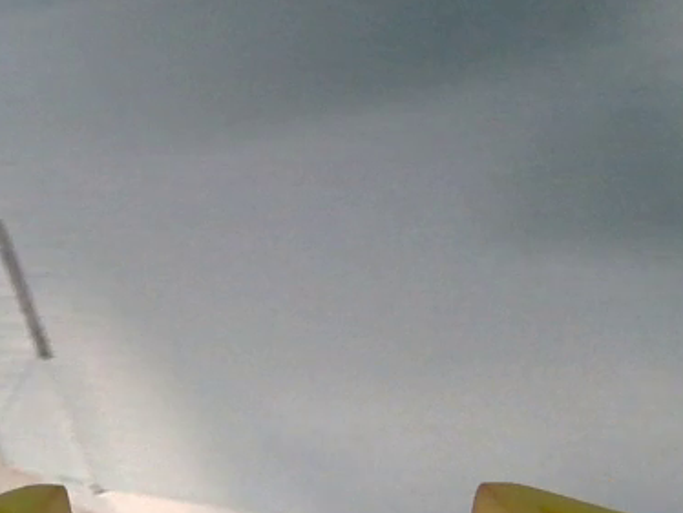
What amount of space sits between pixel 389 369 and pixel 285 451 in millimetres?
41

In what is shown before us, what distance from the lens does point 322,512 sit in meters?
0.197

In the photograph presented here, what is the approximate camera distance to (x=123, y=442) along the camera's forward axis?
0.199 meters

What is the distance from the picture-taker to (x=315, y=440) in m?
0.186

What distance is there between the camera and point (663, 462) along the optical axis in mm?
163

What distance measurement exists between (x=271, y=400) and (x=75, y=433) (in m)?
0.064

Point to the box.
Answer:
[404, 214]

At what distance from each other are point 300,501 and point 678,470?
93 millimetres

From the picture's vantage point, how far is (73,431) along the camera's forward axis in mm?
201

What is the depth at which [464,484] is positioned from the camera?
0.591 ft

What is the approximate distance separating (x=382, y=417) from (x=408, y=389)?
1.1 cm

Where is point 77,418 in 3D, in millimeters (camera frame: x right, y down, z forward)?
(-76, 47, 198)

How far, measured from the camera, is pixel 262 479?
197 millimetres

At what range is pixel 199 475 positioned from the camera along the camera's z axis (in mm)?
199

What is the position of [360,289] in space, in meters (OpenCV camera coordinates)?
(0.004, 0.007, 0.161)
